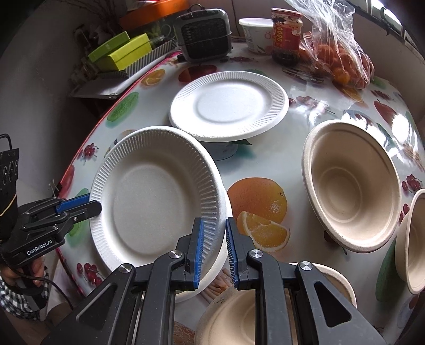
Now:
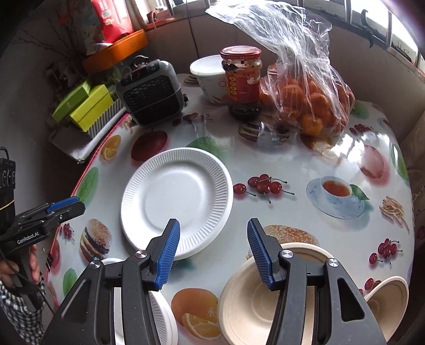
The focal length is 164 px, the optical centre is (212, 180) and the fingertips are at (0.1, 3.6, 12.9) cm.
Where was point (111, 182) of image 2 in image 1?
[155, 100]
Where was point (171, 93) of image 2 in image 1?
[224, 34]
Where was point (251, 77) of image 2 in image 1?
[294, 30]
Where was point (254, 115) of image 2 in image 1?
[294, 63]
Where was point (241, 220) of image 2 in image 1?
[296, 121]
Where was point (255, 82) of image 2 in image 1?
[298, 35]
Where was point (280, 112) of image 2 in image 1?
[316, 61]
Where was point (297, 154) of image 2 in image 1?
[331, 91]
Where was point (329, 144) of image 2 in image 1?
[355, 93]
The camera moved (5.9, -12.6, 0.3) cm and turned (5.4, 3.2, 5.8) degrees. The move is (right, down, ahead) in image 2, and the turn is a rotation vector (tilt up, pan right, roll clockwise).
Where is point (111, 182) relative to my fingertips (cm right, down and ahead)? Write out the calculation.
Same point in image 1: (155, 100)
Lens distortion: too large to triangulate
Depth by eye ≈ 28.3 cm
Right of the camera ≈ -20.1 cm
Down from the camera ≈ 0.6 cm
Offset = (right, down, depth) − fingertips = (-20.1, 0.6, 28.3) − (0.1, 3.6, 12.9) = (-20.2, -3.0, 15.4) cm
If I closed now, would that point be between the fingertips? no
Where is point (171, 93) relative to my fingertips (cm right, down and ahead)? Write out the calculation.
Same point in image 1: (224, 34)
Lens distortion: too large to triangulate
Depth by eye ≈ 27.6 cm
Right of the camera ≈ -7.9 cm
Down from the camera ≈ -16.8 cm
Offset = (right, down, depth) − fingertips = (-7.9, -16.8, 27.6) − (0.1, 3.6, 12.9) = (-8.0, -20.4, 14.7) cm
If I closed now, would that point be between the fingertips? no
